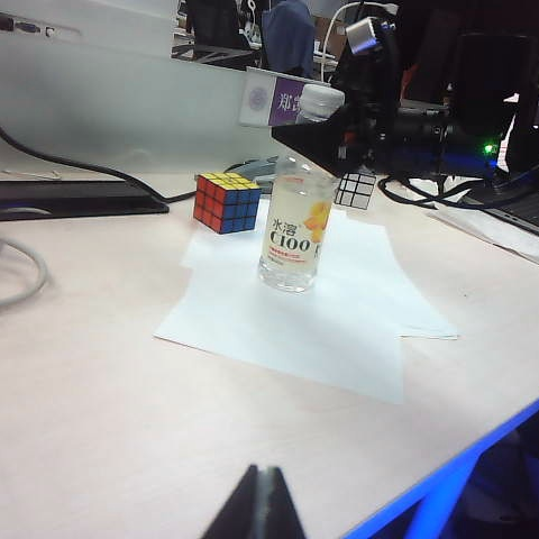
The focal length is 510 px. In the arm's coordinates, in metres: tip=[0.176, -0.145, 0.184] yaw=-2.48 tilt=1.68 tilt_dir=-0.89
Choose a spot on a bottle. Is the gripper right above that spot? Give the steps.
Bottle: at (294, 230)
Going straight down, the gripper lands: below the picture
Error right in the picture ≈ 0.001 m
Error up in the picture ≈ 0.405 m
Picture right, in the arm's axes = (cos(yaw), sin(yaw)) = (cos(-2.48), sin(-2.48)) = (-0.789, -0.614)
Picture up, in the arm's axes = (-sin(yaw), cos(yaw)) = (0.614, -0.789)
Move = error right * picture right + error up * picture up = 0.001 * (-0.789, -0.614) + 0.405 * (0.614, -0.789) = (0.248, -0.320) m
Goal = tip + move = (0.176, -0.145) + (0.248, -0.320) = (0.424, -0.465) m
Distance to move = sqrt(0.248^2 + (-0.320)^2) = 0.405 m
Lined up (within 0.02 m)? 0.405 >= 0.02, so no
